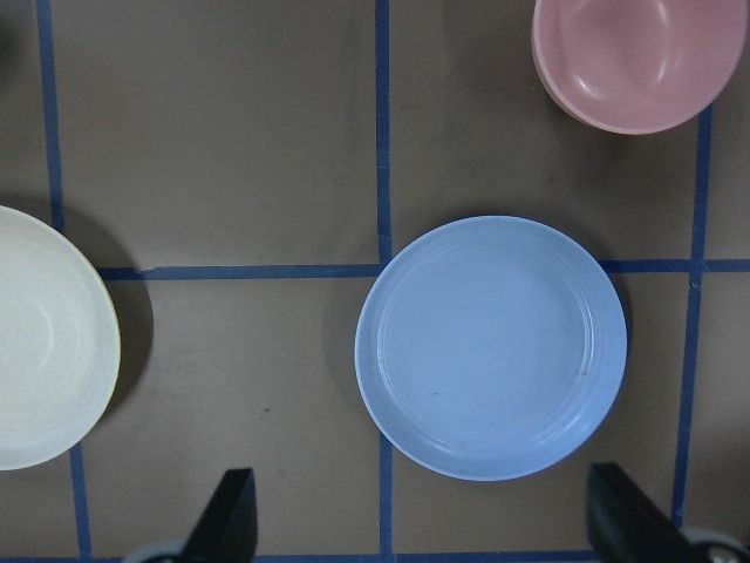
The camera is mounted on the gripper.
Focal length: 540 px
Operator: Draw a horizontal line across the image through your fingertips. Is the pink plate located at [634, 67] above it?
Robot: yes
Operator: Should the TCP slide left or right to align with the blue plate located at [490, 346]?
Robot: right
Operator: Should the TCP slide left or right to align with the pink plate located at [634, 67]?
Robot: right
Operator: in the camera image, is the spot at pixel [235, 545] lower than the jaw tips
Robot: yes
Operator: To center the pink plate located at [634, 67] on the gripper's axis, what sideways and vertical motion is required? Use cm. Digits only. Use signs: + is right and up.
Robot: [17.3, 19.1]
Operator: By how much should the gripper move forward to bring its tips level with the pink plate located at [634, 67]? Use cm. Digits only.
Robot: 24.8
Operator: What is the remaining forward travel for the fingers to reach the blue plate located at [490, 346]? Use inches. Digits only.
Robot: 10.2
